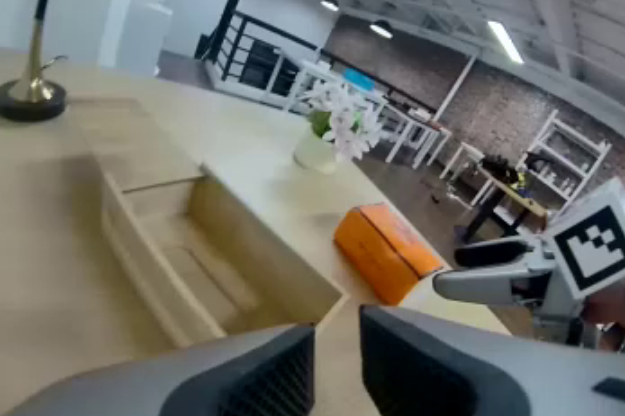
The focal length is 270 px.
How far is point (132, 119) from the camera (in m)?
0.312
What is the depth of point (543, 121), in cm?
391.1
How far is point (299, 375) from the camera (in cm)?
9.3
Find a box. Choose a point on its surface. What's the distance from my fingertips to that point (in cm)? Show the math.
Where the fingertips would meet: pixel (352, 307), depth ≈ 11.0 cm
Box: pixel (380, 245), depth ≈ 38.0 cm
Forward = object depth − fingertip depth = 38.0 − 11.0 = 27.0 cm
Right of the fingertips ≈ 5.9 cm
Down from the fingertips ≈ 3.7 cm
Total distance = √(forward² + right² + down²) = √(27.0² + 5.9² + 3.7²) = 27.9 cm
